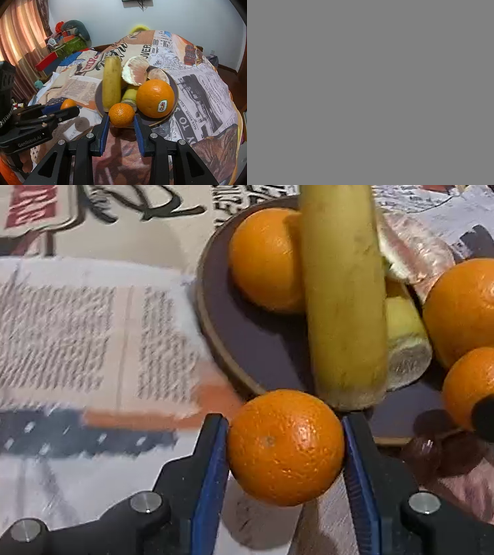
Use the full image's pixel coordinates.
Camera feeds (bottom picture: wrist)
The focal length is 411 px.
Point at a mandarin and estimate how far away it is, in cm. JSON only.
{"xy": [285, 447], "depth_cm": 10.1}
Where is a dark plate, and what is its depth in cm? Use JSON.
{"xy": [220, 319], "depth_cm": 20.5}
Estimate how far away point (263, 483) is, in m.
0.101
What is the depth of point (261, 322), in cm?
22.0
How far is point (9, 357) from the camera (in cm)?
16.2
